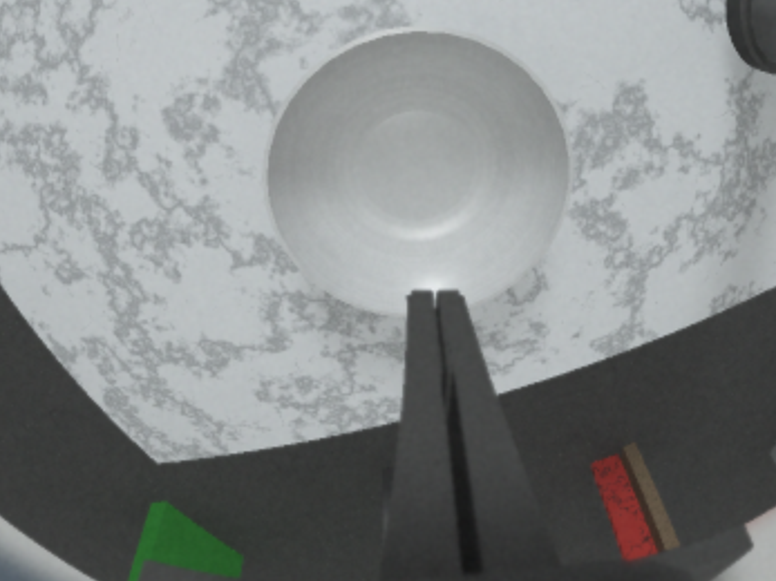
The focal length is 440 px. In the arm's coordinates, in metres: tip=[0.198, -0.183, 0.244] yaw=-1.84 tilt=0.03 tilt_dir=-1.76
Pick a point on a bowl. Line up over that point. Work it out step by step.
Bowl: at (417, 168)
Where the gripper would land: (405, 151)
Error right in the image ≈ 0.007 m
Error up in the image ≈ -0.011 m
Image right, in the arm's axes = (cos(yaw), sin(yaw)) = (cos(-1.84), sin(-1.84)) = (-0.266, -0.964)
Image up, in the arm's axes = (-sin(yaw), cos(yaw)) = (0.964, -0.266)
Move = error right × image right + error up × image up = 0.007 × (-0.266, -0.964) + (-0.011) × (0.964, -0.266) = (-0.012, -0.004) m
New position = tip + move = (0.198, -0.183) + (-0.012, -0.004) = (0.186, -0.187) m
Length of the move = √((-0.012)² + (-0.004)²) = 0.013 m
Lined up already (within 0.02 m)? 0.013 < 0.02, so yes
